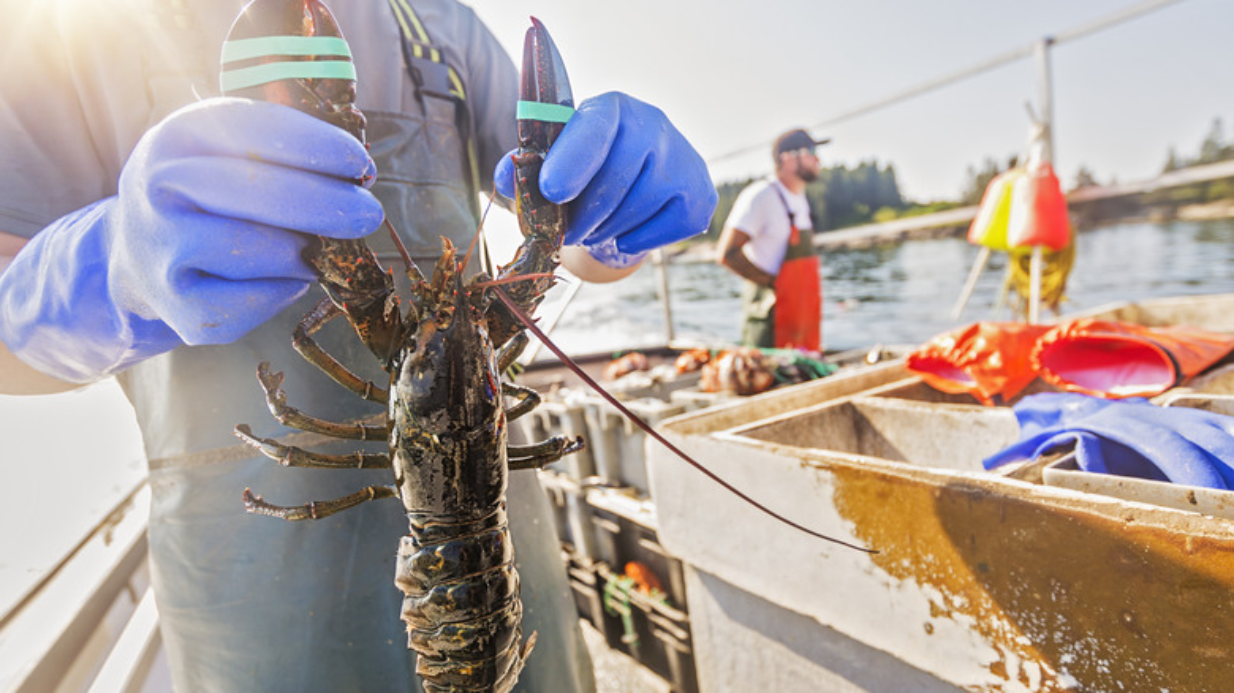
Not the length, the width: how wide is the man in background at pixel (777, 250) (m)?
Somewhere near 0.46m.
